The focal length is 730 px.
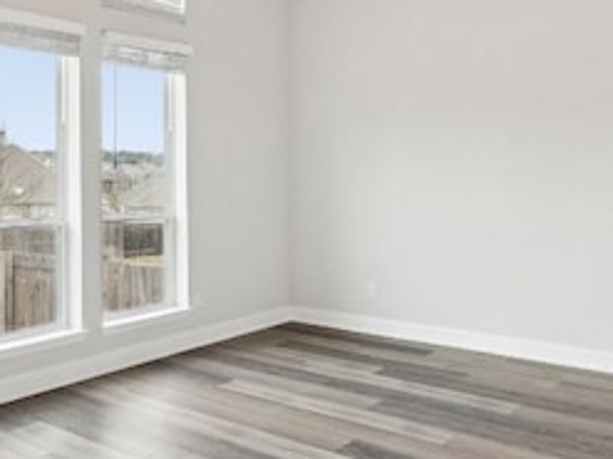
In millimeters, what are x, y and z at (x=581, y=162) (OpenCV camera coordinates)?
(1854, -485, 5342)

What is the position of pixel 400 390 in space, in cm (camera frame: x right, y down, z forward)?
(55, 98, 478)

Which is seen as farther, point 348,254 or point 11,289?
point 348,254

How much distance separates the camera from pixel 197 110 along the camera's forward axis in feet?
18.4

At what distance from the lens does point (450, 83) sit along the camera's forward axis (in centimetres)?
578

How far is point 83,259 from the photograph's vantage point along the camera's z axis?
473 centimetres

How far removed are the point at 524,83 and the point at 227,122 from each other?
7.40 ft

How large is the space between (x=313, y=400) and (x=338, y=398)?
0.54 ft

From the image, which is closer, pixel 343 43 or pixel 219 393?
pixel 219 393

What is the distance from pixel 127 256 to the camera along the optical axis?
5.25 metres

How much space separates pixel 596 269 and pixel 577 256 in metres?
0.15

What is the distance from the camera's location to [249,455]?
366 centimetres

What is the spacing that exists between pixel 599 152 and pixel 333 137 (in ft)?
6.77

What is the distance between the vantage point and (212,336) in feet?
19.3

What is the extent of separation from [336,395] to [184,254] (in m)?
1.69

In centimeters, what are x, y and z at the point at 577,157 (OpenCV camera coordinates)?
(183, -52, 536)

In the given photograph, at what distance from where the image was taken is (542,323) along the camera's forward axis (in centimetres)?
557

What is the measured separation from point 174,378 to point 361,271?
6.69 ft

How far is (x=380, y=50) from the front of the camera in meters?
6.05

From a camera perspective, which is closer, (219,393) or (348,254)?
(219,393)

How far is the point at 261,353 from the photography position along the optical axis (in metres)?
5.60
